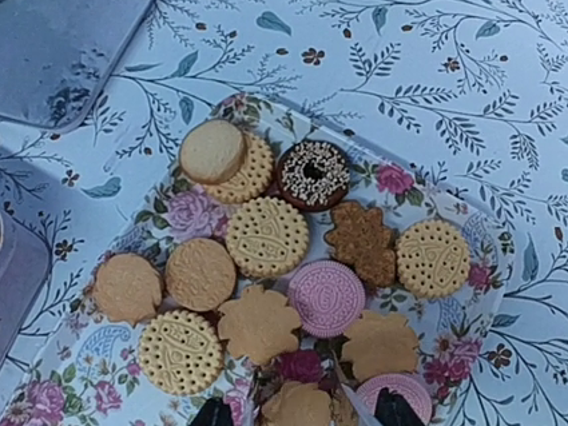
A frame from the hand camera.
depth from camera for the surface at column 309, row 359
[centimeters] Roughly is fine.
About 24 centimeters

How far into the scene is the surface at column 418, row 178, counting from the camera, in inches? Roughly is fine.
About 11 inches

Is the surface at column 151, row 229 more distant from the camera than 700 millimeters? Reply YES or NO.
NO

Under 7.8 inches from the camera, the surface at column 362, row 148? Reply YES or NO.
NO

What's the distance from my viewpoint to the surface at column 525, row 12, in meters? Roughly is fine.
About 0.35 meters

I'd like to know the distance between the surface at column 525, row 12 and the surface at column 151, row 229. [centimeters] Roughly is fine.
About 37 centimeters

